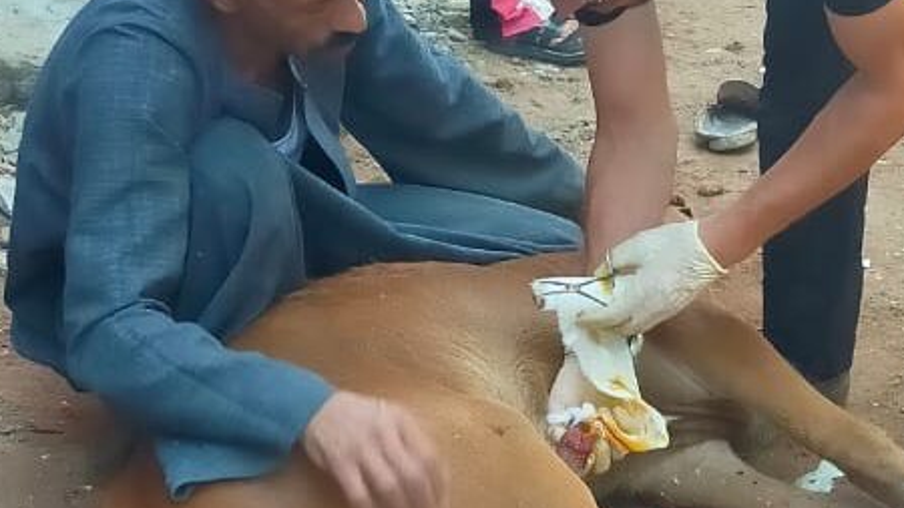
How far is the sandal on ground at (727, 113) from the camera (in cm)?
491.4
